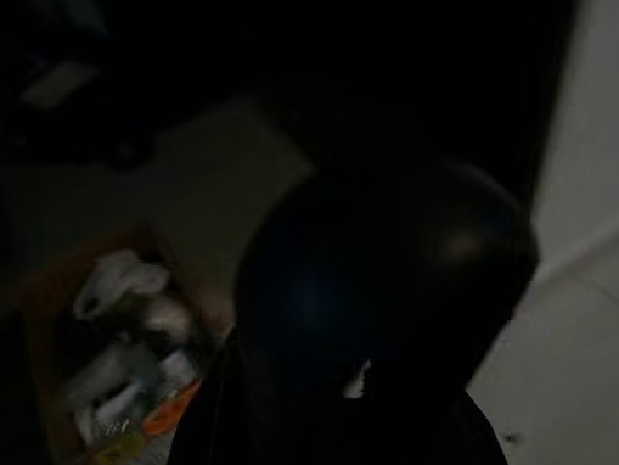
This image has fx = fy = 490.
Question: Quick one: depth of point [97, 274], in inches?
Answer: I'd say 35.3 inches.

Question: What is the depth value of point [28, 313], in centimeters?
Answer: I'd estimate 88.3 centimeters.

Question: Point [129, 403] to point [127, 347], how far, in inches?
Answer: Approximately 3.5 inches.

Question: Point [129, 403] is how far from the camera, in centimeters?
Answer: I'd estimate 77.4 centimeters.

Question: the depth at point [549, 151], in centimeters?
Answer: Around 65.2 centimeters.

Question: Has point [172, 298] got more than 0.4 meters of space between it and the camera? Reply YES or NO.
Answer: YES.

